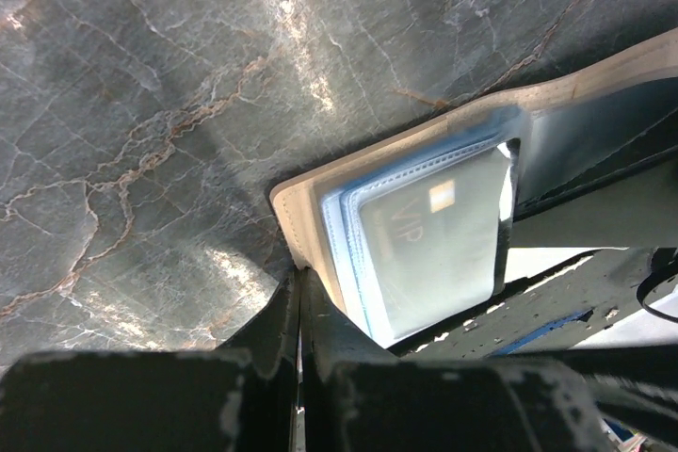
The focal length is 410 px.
How far away along the pointing direction is the tan leather at (664,56) from the gripper fingertips?

42 millimetres

how far left-right is the tan leather at (664,56) relative to the hand

right 116 millimetres

